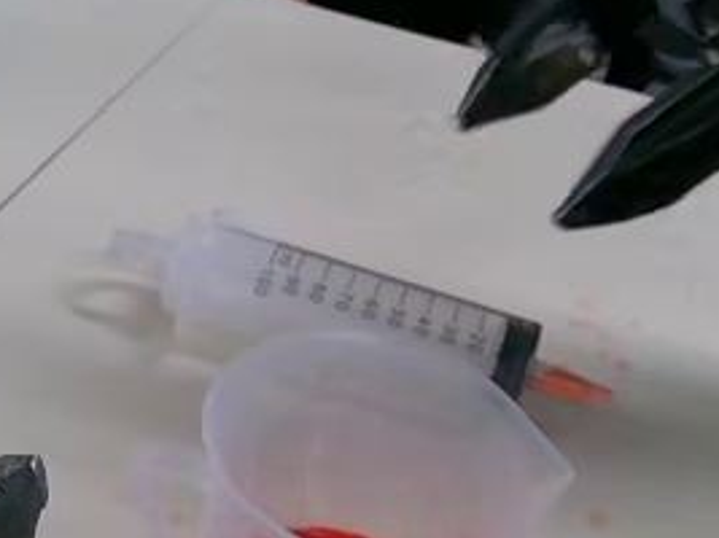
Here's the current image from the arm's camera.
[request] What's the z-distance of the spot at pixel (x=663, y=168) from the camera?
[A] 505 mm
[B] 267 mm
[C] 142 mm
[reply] [B] 267 mm
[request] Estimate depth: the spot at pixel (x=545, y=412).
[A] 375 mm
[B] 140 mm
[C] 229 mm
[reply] [A] 375 mm
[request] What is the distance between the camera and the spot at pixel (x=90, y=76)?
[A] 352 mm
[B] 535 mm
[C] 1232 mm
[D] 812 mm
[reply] [B] 535 mm
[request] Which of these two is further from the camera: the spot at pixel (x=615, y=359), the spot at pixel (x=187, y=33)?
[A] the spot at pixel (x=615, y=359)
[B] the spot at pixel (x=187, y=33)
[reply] [B] the spot at pixel (x=187, y=33)
